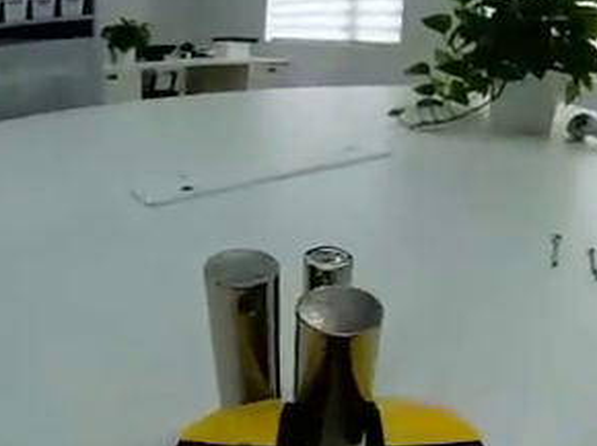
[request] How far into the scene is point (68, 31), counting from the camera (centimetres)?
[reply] 397.6 centimetres
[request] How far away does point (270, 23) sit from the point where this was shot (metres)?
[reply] 3.954 metres
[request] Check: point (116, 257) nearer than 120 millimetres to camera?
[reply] No
